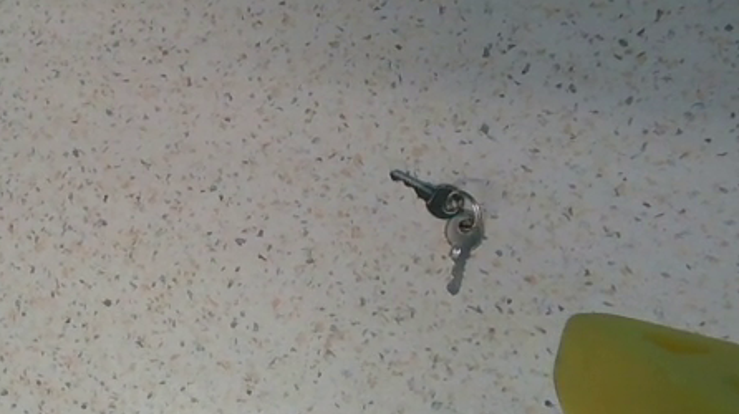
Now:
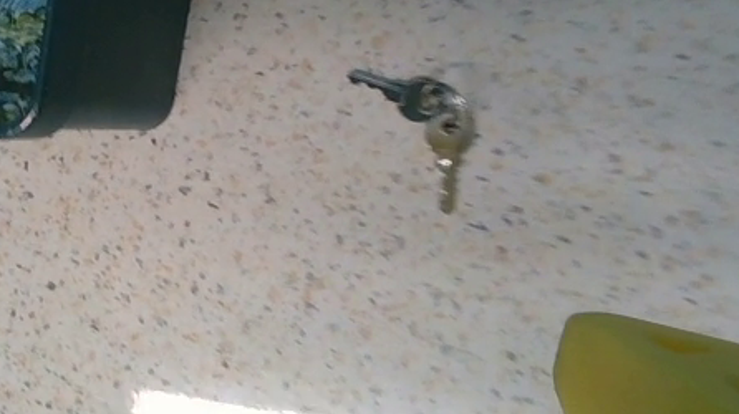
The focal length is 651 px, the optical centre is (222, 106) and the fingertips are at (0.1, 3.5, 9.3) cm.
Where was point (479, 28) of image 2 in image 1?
[497, 156]
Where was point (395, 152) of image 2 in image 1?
[418, 239]
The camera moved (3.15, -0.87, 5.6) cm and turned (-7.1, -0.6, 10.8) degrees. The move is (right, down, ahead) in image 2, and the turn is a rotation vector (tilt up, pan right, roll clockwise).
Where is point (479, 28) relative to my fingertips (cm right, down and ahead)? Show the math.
In image 1: (497, 156)
Lens distortion: small
Corrected for the turn = (497, 156) rotated by (7.1, 0.6, -10.8) degrees = (503, 22)
Parallax in x = 503 - 479 = 24 px
Pixels from centre = 503 - 222 = 281 px
Depth = (focal length * move right - pixels from centre * move ahead) / parallax = (651 * 3.15 - 281 * 5.6) / 24 = (2050.65 - 1573.6) / 24 = 477.05 / 24 = 19.9 cm
Right of the camera = (x - centre x) * depth / focal length = (479 - 222) * 19.9 / 651 = 7.9 cm
Down from the camera = (y - centre y) * depth / focal length = (28 - 106) * 19.9 / 651 = -2.4 cm
Offset = (right, down, depth) - fingertips = (7.9, -2.4, 19.9) - (0.1, 3.5, 9.3) = (7.8, -5.9, 10.6) cm
Between the fingers? no
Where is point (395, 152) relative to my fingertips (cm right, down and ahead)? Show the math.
In image 1: (418, 239)
Lens distortion: small
Corrected for the turn = (418, 239) rotated by (7.1, 0.6, -10.8) degrees = (436, 118)
Parallax in x = 436 - 395 = 41 px
Pixels from centre = 436 - 222 = 214 px
Depth = (focal length * move right - pixels from centre * move ahead) / parallax = (651 * 3.15 - 214 * 5.6) / 41 = (2050.65 - 1198.4) / 41 = 852.25 / 41 = 20.8 cm
Right of the camera = (x - centre x) * depth / focal length = (395 - 222) * 20.8 / 651 = 5.5 cm
Down from the camera = (y - centre y) * depth / focal length = (152 - 106) * 20.8 / 651 = 1.5 cm
Offset = (right, down, depth) - fingertips = (5.5, 1.5, 20.8) - (0.1, 3.5, 9.3) = (5.4, -2.0, 11.5) cm
Between the fingers? no
